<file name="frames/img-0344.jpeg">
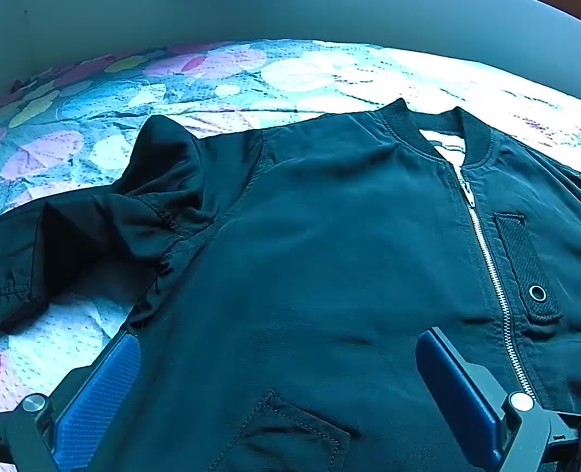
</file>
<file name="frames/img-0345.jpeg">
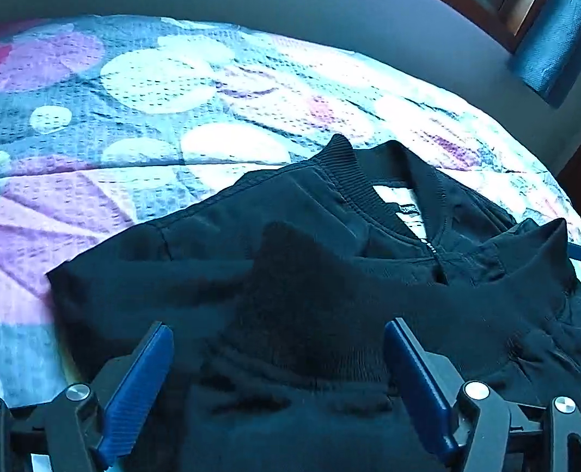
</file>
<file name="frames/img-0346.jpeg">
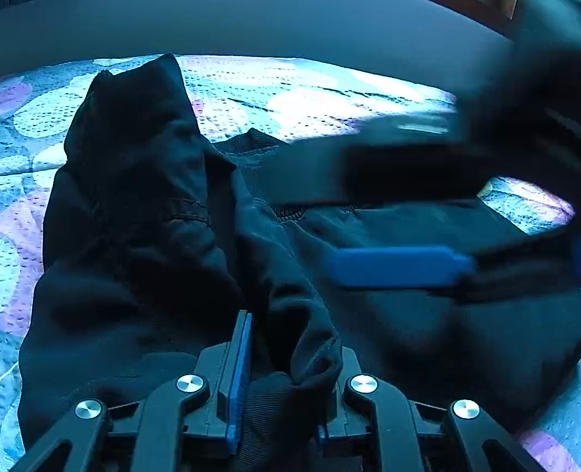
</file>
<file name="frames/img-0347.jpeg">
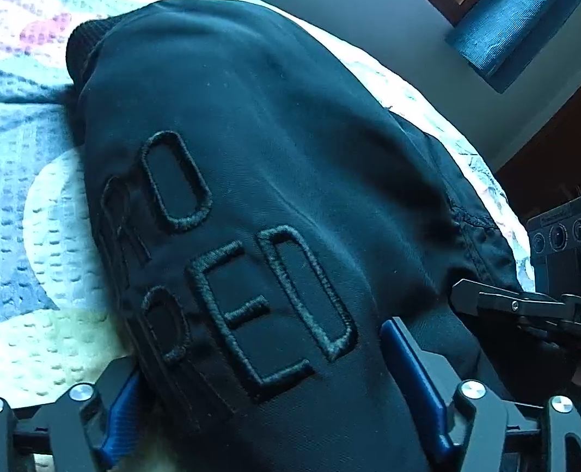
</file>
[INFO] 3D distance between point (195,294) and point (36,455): 7.9 cm.
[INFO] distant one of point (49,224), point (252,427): Point (49,224).
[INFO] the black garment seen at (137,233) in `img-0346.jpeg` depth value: 14.4 cm.
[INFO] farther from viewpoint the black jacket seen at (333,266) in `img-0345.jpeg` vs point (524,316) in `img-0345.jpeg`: Point (524,316) in `img-0345.jpeg`.
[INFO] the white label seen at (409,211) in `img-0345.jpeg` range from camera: 28.5 cm.
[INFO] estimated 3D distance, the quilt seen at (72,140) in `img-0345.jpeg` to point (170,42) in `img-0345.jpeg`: 19.5 cm.
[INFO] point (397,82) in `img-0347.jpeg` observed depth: 54.4 cm.
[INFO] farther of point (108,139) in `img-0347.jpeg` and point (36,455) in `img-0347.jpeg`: Point (108,139) in `img-0347.jpeg`.
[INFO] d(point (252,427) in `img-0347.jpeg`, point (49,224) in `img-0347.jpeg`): 11.2 cm.
